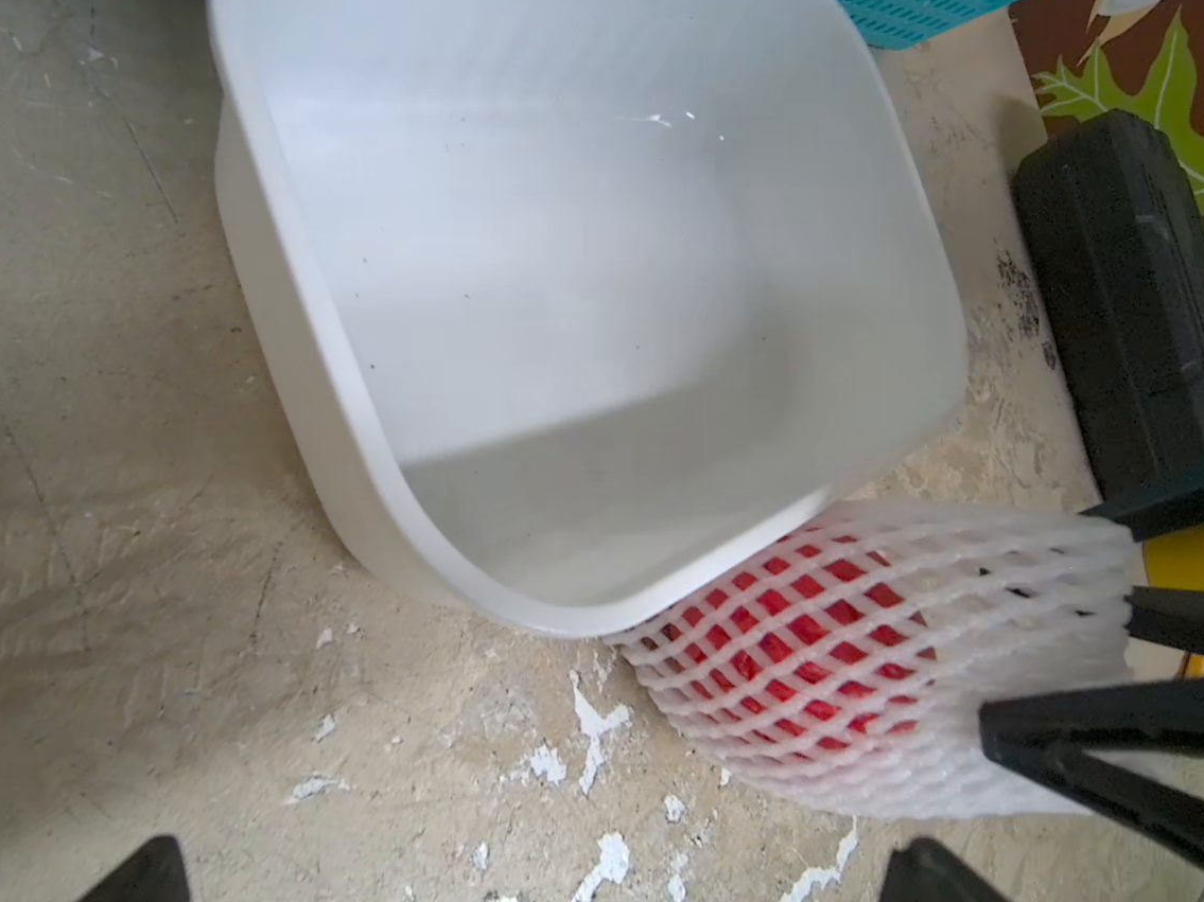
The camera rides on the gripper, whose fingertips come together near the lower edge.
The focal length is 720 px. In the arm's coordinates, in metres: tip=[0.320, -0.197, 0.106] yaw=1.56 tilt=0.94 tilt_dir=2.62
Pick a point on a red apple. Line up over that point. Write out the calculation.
Red apple: pixel (796, 621)
Going straight down, the gripper lands at: (323, 812)
Offset right in the image ≈ 0.095 m
Offset up in the image ≈ 0.041 m
Image right, in the arm's axes = (cos(yaw), sin(yaw)) = (cos(1.56), sin(1.56)) = (0.011, 1.000)
Image up, in the arm's axes = (-sin(yaw), cos(yaw)) = (-1.000, 0.011)
Move = offset right × image right + offset up × image up = 0.095 × (0.011, 1.000) + 0.041 × (-1.000, 0.011) = (-0.040, 0.095) m
Target = tip + move = (0.320, -0.197) + (-0.040, 0.095) = (0.280, -0.102) m
Length of the move = √((-0.040)² + 0.095²) = 0.103 m
Already lined up (within 0.02 m)? 0.103 ≥ 0.02, so no
